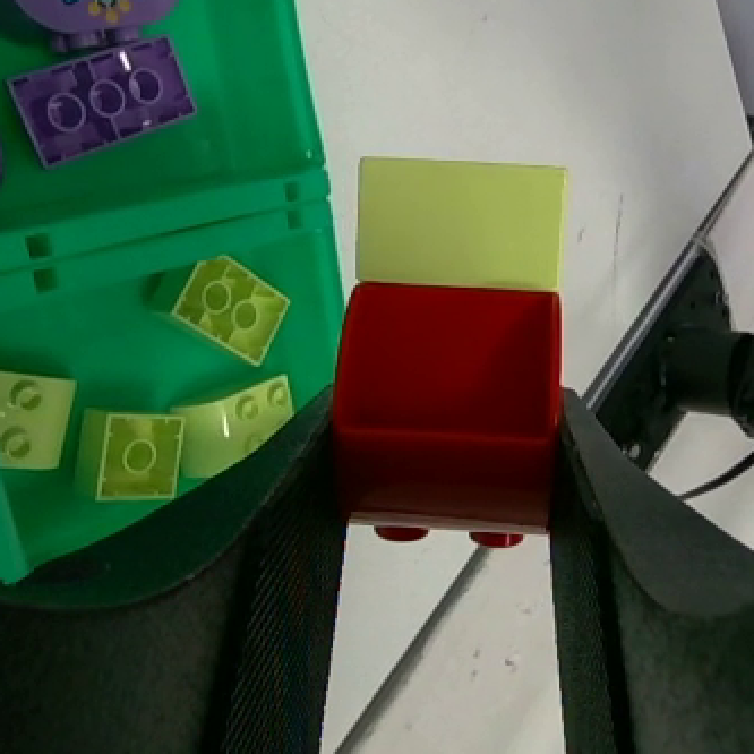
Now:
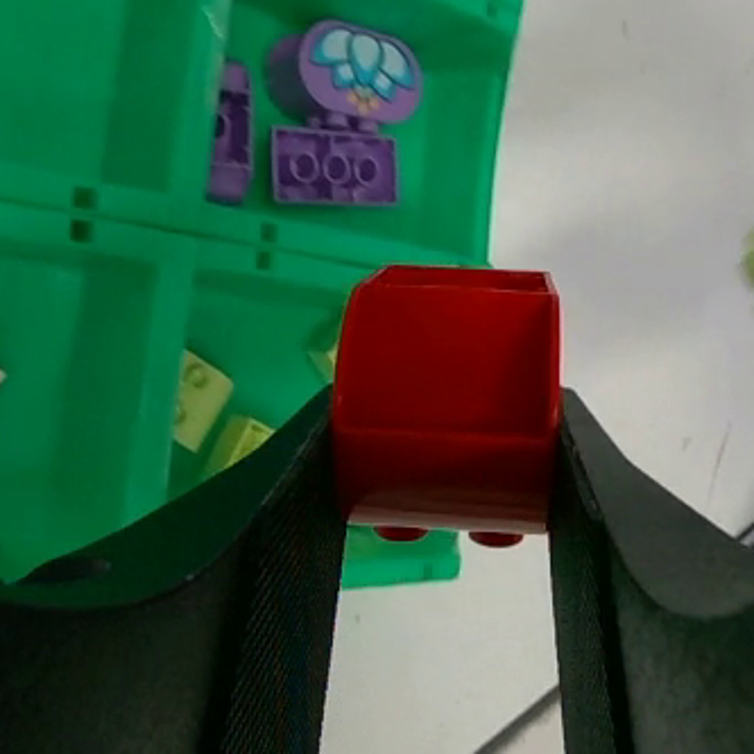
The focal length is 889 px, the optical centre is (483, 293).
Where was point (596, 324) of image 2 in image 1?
[461, 150]
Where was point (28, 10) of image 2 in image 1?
out of view
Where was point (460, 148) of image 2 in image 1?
[251, 19]
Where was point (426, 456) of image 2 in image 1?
moved
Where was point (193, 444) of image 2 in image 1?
[51, 463]
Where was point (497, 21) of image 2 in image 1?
out of view
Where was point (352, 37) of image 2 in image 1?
out of view
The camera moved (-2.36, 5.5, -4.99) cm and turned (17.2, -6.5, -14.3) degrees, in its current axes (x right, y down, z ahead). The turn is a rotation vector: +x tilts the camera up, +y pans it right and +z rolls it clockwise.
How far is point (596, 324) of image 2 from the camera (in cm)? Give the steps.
Match in image 1: (461, 150)
Lens distortion: small
With the camera's turn undone = (461, 150) rotated by (-17.2, 6.5, 14.3) degrees = (564, 428)
Shift in y = 428 - 324 = 104 px
Pixels from centre = 428 - 293 = 135 px
Depth = (focal length × move down - pixels from centre × move ahead) / shift = (889 × 5.5 - 135 × (-4.99)) / 104 = (4889.5 - (-673.65)) / 104 = 5563.15 / 104 = 53.5 cm
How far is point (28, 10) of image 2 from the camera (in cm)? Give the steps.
Match in image 1: out of view, so can't triangulate
Depth by eye ≈ 31.3 cm
